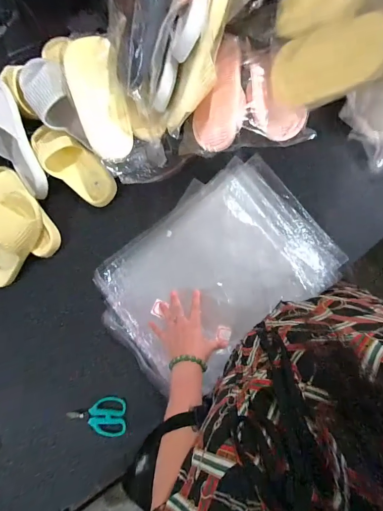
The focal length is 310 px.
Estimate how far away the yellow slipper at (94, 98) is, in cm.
61.6
